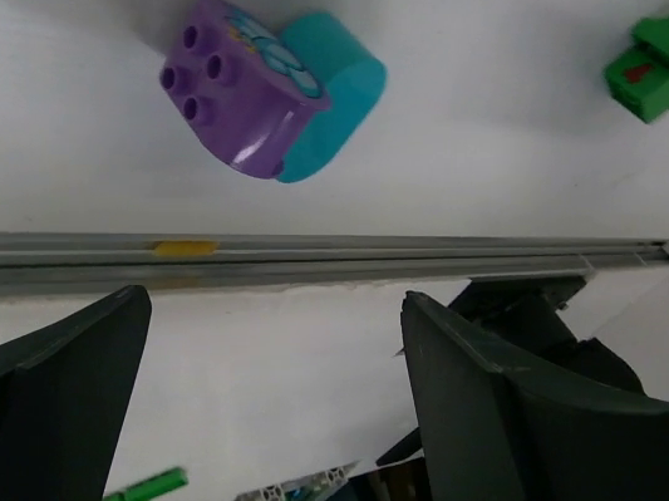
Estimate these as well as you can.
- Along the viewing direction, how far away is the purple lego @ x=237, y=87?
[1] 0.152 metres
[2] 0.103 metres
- [1]
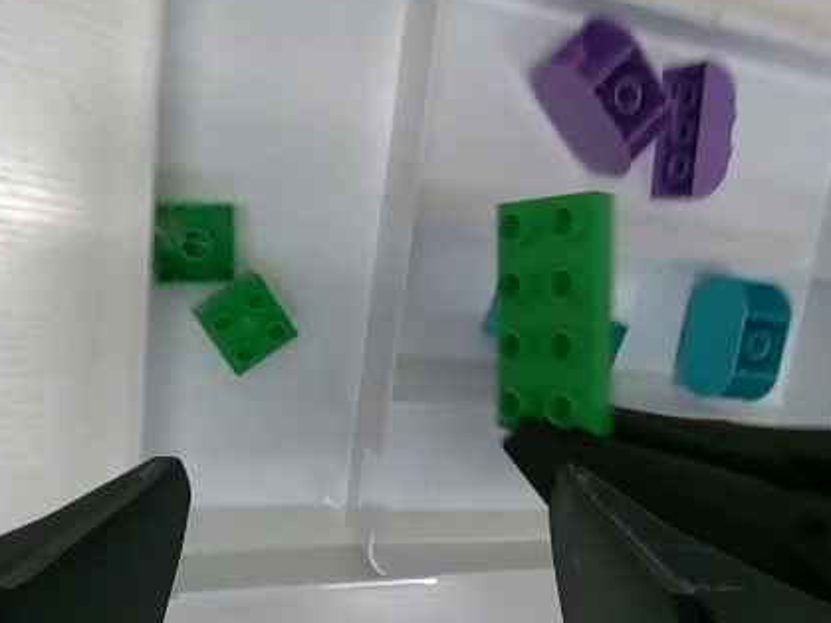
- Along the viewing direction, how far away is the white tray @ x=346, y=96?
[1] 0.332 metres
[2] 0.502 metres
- [1]
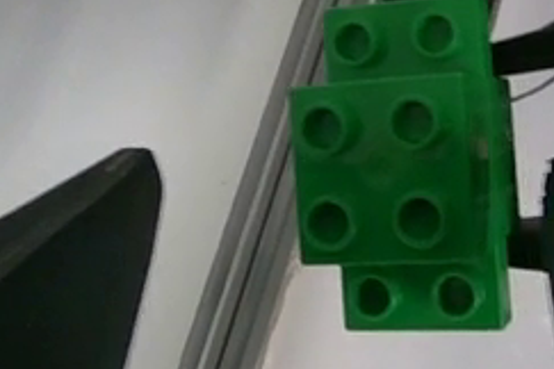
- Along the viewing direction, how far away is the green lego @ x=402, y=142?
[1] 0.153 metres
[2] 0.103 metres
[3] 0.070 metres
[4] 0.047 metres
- [1]
